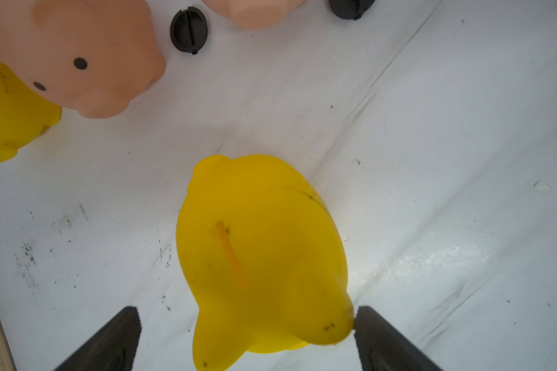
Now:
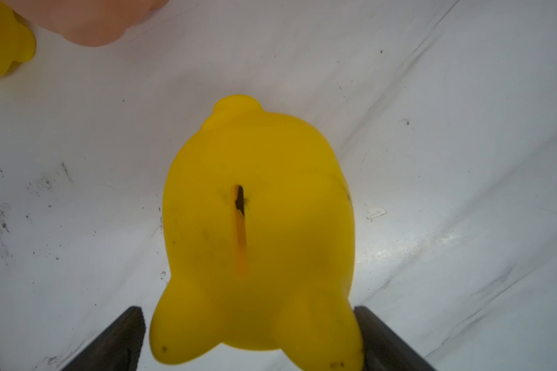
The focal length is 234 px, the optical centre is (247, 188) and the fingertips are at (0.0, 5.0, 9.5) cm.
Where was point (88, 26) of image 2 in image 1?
[99, 108]
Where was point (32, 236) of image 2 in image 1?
[54, 268]
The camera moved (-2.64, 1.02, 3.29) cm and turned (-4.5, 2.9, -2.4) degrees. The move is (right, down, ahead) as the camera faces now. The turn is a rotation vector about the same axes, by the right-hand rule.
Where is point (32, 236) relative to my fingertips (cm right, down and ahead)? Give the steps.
In image 1: (54, 268)
Lens distortion: small
Corrected for the turn = (54, 268) rotated by (4.5, -2.9, 2.4) degrees = (35, 243)
Disparity in y = 243 - 236 = 7 px, too small to triangulate
Depth by eye ≈ 23.2 cm
Right of the camera ≈ -21.5 cm
Down from the camera ≈ 4.5 cm
From the fingertips = (right, down, depth) - fingertips = (-21.5, 4.5, 23.2) - (0.0, 5.0, 9.5) = (-21.5, -0.5, 13.7) cm
Would closing now pinch that exact spot? no
